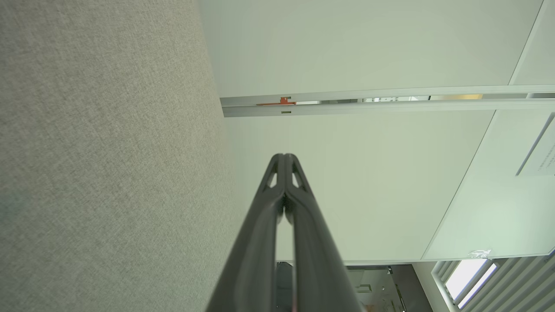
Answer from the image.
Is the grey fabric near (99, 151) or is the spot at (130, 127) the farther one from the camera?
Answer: The spot at (130, 127).
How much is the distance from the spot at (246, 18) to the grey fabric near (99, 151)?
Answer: 59.5 cm.
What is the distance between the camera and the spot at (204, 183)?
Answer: 32.0 cm.
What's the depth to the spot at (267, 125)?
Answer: 79.4 cm.
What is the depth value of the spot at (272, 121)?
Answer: 78.5 cm.
